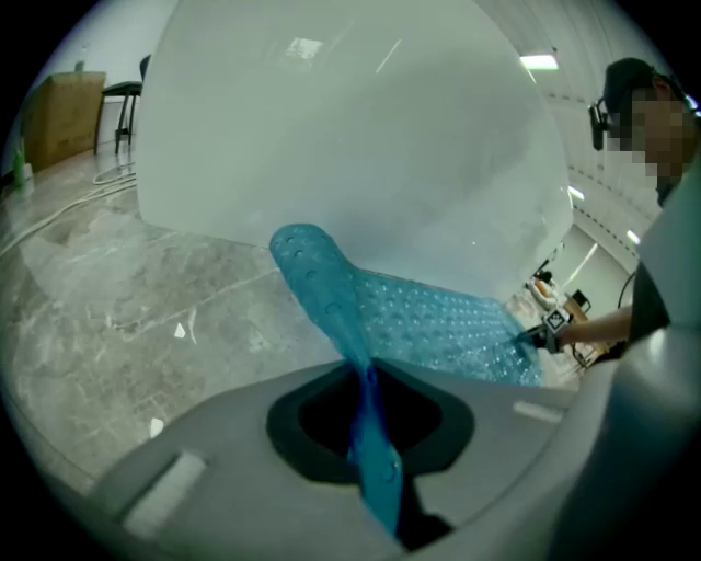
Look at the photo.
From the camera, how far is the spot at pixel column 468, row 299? 47.8 centimeters
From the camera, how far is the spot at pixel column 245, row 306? 18.8 centimeters
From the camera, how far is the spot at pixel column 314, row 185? 20.3 centimeters
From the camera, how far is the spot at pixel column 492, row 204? 26.8 centimeters
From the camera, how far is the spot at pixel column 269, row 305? 20.3 centimeters
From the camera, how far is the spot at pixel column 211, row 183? 16.2 centimeters
